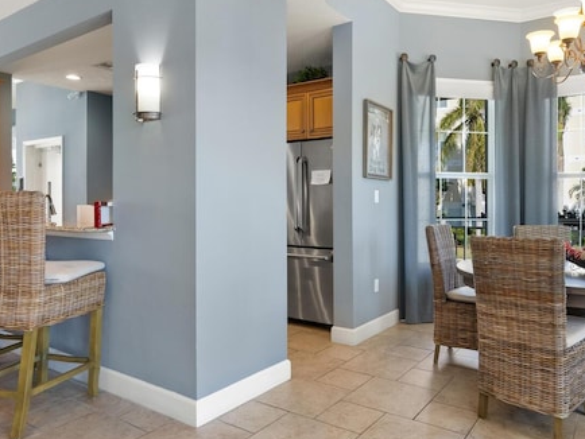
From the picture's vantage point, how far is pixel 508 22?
14.8 ft

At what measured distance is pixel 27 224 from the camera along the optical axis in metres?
2.27

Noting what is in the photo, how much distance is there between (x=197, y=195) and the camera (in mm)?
2385

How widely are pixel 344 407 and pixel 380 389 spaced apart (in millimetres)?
340

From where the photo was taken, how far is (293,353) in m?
3.55

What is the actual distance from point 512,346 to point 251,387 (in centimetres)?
142

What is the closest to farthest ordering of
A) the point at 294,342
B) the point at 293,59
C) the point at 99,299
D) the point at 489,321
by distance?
the point at 489,321, the point at 99,299, the point at 294,342, the point at 293,59

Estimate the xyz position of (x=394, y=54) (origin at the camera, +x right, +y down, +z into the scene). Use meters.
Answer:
(0.95, -1.54, 4.27)

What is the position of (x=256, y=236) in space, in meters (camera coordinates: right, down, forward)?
(-0.21, 0.10, 2.78)

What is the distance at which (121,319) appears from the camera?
108 inches

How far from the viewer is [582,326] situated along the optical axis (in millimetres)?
2296

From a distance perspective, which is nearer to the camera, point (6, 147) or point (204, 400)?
point (204, 400)

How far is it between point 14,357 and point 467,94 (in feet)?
14.7

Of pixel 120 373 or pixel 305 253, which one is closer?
pixel 120 373

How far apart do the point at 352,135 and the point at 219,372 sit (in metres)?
2.09

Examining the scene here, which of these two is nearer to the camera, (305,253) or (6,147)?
(305,253)

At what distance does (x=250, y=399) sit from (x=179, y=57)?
1.91 meters

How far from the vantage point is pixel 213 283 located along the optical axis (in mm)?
2493

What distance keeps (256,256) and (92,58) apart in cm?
323

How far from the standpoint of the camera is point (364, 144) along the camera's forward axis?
3.83 metres

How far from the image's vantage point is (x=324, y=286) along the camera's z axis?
4101 millimetres

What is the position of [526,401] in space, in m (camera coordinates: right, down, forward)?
(1.11, 0.87, 2.22)

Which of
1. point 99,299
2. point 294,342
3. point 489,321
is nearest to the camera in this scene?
point 489,321
